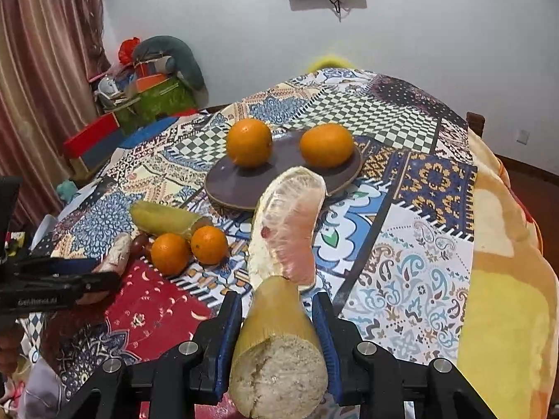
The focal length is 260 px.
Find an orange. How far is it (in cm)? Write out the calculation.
Pixel: (250, 138)
Endpoints: (226, 143), (272, 143)
Size in the image = 272 - 226 = 46 px
Physical size: about 5.7 cm
Distance from the camera = focal length * physical size / size in the image = 260 * 5.7 / 46 = 32.2 cm
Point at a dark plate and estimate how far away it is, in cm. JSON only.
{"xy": [232, 186], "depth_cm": 30.4}
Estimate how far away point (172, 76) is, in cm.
138.9
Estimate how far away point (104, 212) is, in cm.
30.2
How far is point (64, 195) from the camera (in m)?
1.308
